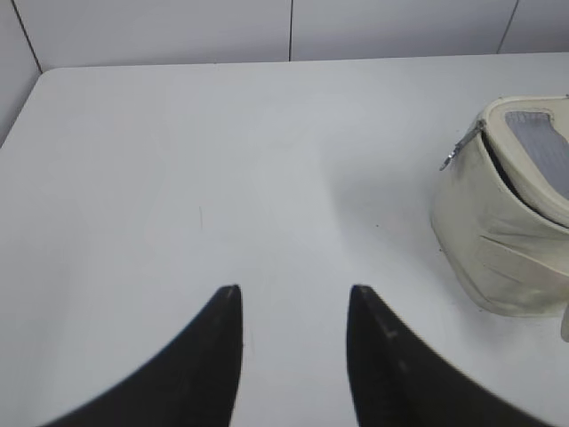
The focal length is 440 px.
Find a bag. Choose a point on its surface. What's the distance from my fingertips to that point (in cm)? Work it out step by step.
Where the fingertips would meet: pixel (295, 327), depth ≈ 12.0 cm
Bag: pixel (500, 215), depth ≈ 34.2 cm
Forward = object depth - fingertip depth = 34.2 - 12.0 = 22.2 cm
Right of the fingertips ≈ 16.4 cm
Down from the fingertips ≈ -2.2 cm
Straight-line distance = √(forward² + right² + down²) = √(22.2² + 16.4² + (-2.2)²) = 27.7 cm
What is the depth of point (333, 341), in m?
0.373
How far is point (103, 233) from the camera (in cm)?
44.0
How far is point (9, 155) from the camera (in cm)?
51.2
